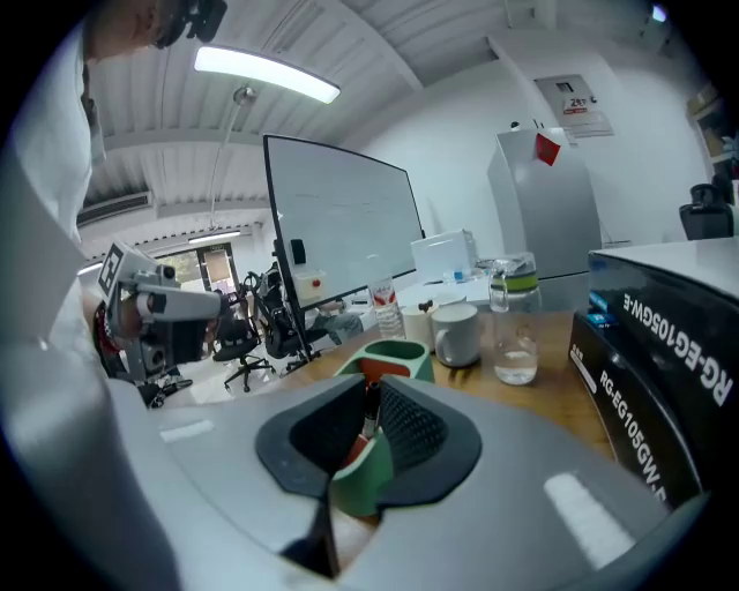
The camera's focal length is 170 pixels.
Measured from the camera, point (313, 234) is 0.80 meters away.
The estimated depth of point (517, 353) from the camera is 0.20 meters.
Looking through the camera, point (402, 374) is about 0.18 meters away.
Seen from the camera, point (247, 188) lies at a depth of 2.76 meters.
